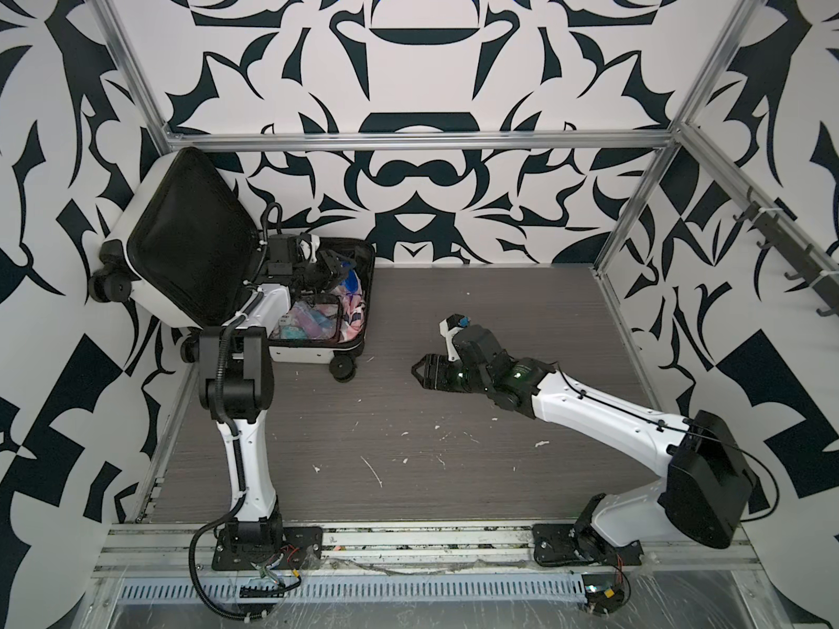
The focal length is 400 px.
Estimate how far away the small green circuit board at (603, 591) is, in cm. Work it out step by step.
Real span ≈ 6.8 cm
Opposite edges: (584, 594), (622, 588)
Span in pixels = √((622 − 584)² + (594 − 588)²) = 38 px
Distance from the camera = focal length × real span ÷ span in pixels = 400 × 6.8 ÷ 38 = 71.6 cm
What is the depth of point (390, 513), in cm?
80.0
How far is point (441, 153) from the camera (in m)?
1.01
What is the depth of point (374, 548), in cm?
76.6
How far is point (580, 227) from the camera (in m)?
1.21
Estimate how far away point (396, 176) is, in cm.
106.2
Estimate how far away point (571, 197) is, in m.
1.11
